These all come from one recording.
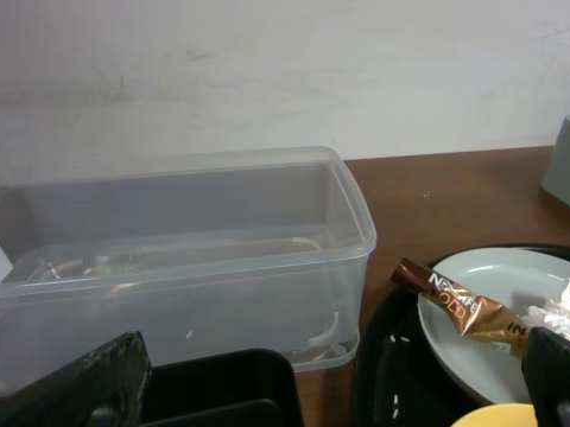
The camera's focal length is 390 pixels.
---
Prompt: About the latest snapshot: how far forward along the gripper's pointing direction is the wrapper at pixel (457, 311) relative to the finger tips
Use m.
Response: about 0.158 m

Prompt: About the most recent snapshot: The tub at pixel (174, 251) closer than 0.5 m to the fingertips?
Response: yes

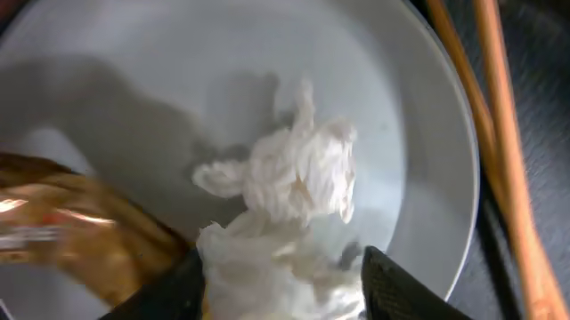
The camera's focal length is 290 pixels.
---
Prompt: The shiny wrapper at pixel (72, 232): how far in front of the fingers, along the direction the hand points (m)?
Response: about 0.013 m

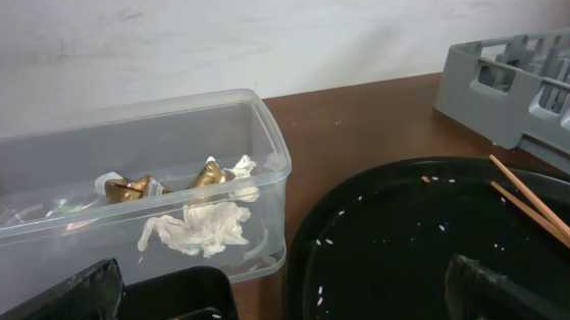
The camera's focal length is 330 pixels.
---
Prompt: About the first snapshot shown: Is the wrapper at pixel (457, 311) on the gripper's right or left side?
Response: right

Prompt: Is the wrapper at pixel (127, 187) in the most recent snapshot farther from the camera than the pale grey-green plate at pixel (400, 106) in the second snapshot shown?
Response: yes

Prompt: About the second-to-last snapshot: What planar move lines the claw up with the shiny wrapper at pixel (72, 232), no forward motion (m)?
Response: left by 0.079 m, then up by 0.001 m

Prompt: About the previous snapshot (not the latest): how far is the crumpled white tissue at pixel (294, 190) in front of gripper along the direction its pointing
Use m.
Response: about 0.027 m

